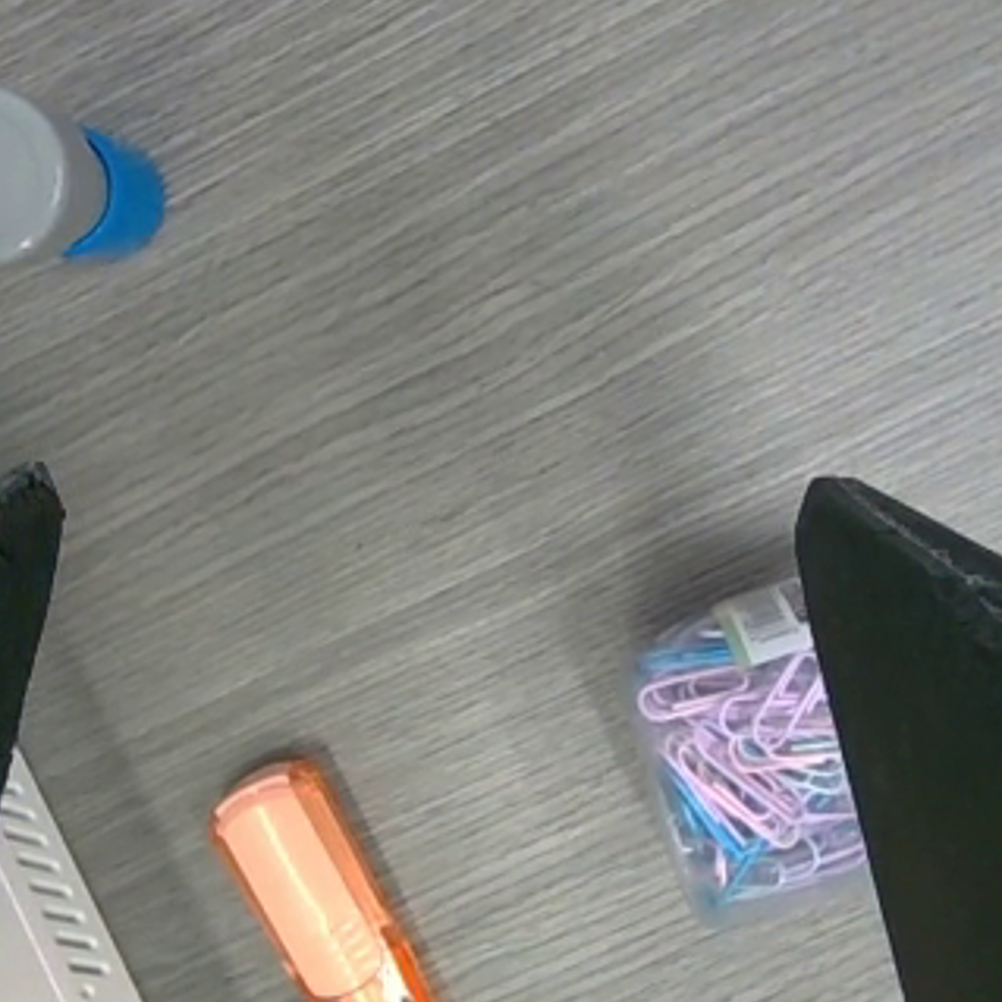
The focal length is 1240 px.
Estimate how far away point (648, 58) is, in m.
0.27
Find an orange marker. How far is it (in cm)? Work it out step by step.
Location: (325, 918)
Edges: (286, 965), (393, 912)
Apparent size = √((393 - 286)² + (965 - 912)²) = 119 px
True size ≈ 2.5 cm
Distance = focal length × true size / apparent size = 1240 × 2.5 / 119 = 26.1 cm
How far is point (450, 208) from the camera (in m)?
0.27
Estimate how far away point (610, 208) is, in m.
0.27
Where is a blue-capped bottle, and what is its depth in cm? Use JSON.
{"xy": [20, 180], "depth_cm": 21.5}
